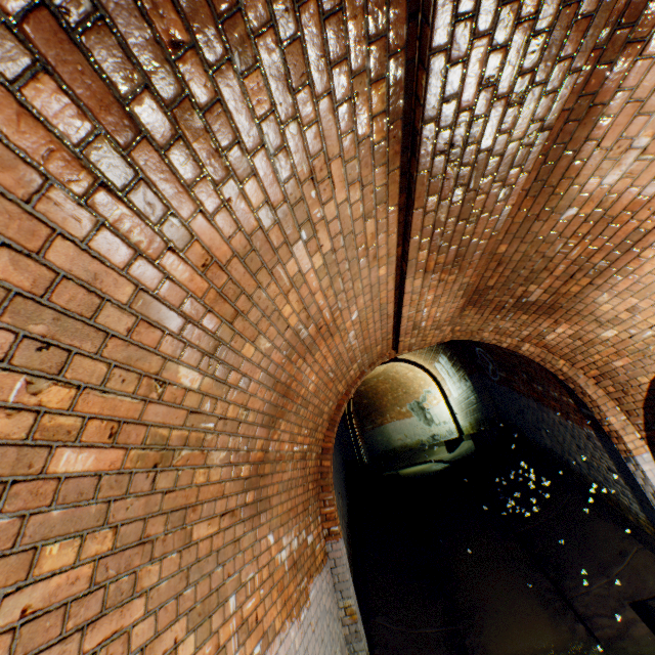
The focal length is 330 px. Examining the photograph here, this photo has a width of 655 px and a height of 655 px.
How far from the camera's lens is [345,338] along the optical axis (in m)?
3.64

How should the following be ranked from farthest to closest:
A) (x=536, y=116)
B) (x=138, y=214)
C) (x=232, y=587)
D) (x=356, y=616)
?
1. (x=356, y=616)
2. (x=232, y=587)
3. (x=536, y=116)
4. (x=138, y=214)

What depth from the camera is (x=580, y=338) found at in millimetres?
4246

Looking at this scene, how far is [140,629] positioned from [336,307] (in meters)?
2.27

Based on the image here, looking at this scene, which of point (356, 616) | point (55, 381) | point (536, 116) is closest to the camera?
point (55, 381)

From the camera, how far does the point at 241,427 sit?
221 cm

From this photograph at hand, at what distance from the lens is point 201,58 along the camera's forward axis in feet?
3.20

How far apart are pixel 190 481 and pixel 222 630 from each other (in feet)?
3.00

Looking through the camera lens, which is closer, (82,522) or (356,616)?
(82,522)

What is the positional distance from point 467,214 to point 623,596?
237 inches

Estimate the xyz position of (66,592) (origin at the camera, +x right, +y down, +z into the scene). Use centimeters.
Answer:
(-83, 84, 104)

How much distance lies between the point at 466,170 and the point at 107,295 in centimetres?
200

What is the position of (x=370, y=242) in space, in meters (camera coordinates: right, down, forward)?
(0.33, -0.64, 2.47)

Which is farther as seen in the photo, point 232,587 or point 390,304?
point 390,304

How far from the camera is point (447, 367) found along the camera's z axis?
1257 cm

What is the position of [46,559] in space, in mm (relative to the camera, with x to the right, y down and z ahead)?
(-845, 697, 985)

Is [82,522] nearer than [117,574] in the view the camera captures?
Yes

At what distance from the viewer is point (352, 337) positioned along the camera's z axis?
12.5ft

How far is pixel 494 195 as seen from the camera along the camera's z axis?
2.29 m

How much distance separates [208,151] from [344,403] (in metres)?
4.54

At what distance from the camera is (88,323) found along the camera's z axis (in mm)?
1025

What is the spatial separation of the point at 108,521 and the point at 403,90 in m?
2.20

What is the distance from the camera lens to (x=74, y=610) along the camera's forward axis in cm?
105
